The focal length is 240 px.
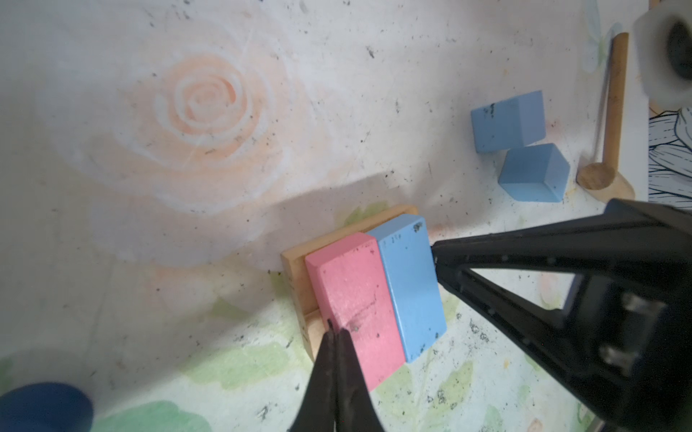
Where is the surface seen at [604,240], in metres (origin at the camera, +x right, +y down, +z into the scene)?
(0.095, 0.011, 0.086)

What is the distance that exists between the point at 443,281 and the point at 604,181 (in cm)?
23.8

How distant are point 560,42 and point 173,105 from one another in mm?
319

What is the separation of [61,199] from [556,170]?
26.2cm

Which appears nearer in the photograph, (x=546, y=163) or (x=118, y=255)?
(x=118, y=255)

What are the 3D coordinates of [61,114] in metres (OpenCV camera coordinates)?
(-0.090, -0.029, 0.079)

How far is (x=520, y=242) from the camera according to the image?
3.99 inches

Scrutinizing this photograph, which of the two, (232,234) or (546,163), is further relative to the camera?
(546,163)

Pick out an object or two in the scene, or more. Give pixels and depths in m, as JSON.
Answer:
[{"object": "small tan wooden mallet", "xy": [615, 112], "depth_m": 0.261}, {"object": "light blue flat wood slab", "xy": [410, 284], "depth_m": 0.112}, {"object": "pink flat wood slab", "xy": [353, 306], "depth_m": 0.099}]

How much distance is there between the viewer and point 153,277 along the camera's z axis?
93mm

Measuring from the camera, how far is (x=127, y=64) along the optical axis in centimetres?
8.6

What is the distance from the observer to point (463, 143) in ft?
0.555

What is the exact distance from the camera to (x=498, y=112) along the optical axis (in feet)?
0.511

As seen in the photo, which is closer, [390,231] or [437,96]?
[390,231]

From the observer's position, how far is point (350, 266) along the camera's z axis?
0.321 feet

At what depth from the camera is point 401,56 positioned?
0.463 feet

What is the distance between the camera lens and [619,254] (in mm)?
79

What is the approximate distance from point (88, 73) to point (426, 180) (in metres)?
0.161
